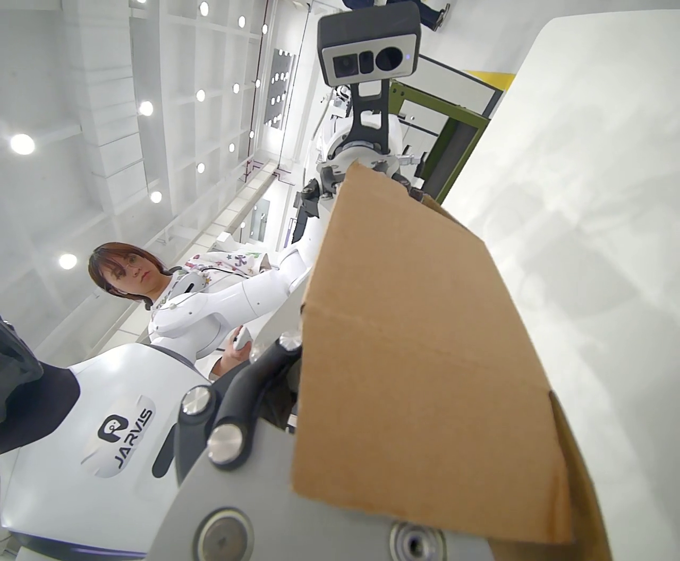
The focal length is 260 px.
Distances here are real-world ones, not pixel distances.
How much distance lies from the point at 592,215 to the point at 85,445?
2.109 feet

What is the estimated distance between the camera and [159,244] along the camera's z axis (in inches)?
208.45

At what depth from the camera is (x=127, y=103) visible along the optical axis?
3901 mm

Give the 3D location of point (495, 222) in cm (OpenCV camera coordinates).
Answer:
(25.5, -7.2, 38.9)

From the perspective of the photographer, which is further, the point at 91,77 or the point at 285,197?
the point at 285,197

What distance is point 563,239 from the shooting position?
0.272 meters

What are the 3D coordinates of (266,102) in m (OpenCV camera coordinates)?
(-1.704, -4.125, 6.126)

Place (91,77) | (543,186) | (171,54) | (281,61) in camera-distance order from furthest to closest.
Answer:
1. (281,61)
2. (171,54)
3. (91,77)
4. (543,186)

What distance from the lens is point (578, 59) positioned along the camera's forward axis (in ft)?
0.921

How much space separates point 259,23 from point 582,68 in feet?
25.144

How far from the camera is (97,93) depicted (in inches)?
135.92

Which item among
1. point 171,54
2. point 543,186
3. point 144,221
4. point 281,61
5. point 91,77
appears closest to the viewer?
point 543,186

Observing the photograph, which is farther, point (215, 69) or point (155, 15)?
point (215, 69)

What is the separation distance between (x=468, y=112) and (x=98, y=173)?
553.6 centimetres

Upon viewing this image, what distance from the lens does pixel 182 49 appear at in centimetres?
409.8

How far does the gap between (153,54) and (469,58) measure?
483.5 cm

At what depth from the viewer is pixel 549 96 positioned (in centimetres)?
32.1

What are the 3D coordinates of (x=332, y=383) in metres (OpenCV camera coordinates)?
(-0.001, 0.024, 0.052)

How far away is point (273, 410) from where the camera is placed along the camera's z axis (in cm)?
6.8

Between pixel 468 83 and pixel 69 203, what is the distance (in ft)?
18.432

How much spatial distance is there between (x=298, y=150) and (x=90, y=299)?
17.422 feet

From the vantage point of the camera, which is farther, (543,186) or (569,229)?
(543,186)

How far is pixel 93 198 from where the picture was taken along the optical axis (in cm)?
411.2
